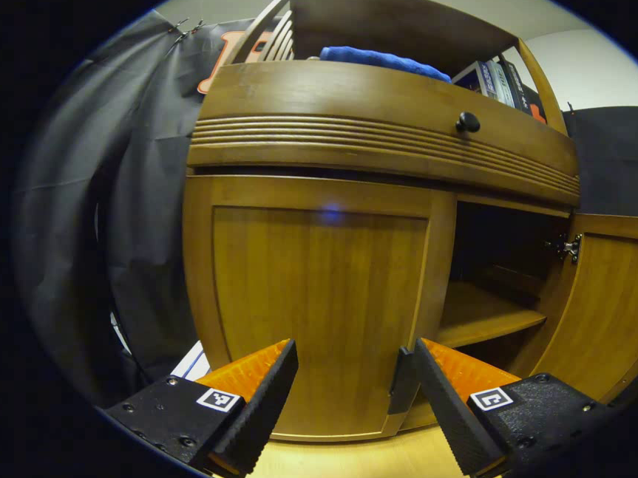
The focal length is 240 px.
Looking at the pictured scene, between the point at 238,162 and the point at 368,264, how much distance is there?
161mm

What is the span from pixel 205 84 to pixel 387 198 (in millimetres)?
693

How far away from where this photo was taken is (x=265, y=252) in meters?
0.216

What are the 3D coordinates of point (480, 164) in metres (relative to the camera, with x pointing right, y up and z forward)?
(0.167, 0.091, 0.195)

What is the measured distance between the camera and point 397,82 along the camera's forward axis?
7.36 inches

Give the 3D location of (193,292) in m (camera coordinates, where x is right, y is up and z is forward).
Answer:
(-0.134, -0.063, 0.219)

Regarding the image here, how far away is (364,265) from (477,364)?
0.475 feet

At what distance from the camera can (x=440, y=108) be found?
189 millimetres

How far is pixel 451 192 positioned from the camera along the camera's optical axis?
203 millimetres

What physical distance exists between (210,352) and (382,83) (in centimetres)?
38.8

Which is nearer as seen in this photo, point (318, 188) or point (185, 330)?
point (318, 188)

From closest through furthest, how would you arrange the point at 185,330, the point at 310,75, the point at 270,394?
the point at 270,394 → the point at 310,75 → the point at 185,330

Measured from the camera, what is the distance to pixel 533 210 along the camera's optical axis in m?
0.214

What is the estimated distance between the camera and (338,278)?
0.729 feet

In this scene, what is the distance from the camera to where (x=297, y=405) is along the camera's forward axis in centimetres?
25.9

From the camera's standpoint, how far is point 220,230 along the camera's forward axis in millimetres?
210

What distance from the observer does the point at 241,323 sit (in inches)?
8.98

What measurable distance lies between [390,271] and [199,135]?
0.799ft

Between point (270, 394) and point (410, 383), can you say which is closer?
point (270, 394)

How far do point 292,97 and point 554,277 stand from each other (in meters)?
0.492

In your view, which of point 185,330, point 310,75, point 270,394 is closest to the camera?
point 270,394

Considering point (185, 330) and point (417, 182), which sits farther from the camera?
point (185, 330)

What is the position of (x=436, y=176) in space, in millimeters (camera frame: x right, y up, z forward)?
(109, 67, 196)
